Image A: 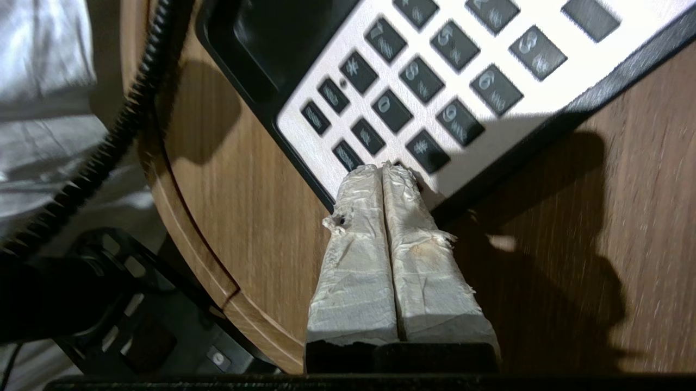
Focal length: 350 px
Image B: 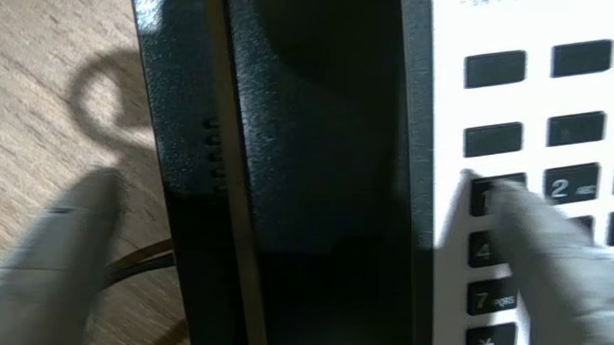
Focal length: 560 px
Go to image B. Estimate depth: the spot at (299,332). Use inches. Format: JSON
{"value_in": 4.9}

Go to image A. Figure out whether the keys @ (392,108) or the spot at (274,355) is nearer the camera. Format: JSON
{"value": "keys @ (392,108)"}

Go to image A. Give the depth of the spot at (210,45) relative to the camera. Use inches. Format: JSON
{"value_in": 6.7}

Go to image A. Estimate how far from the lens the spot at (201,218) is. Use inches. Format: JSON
{"value_in": 9.1}

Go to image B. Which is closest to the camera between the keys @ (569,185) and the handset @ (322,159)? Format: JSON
{"value": "handset"}

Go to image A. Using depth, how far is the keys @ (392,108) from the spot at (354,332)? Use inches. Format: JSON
{"value_in": 3.4}

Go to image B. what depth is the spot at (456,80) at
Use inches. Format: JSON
{"value_in": 5.6}

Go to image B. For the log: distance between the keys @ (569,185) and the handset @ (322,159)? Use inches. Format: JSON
{"value_in": 3.0}

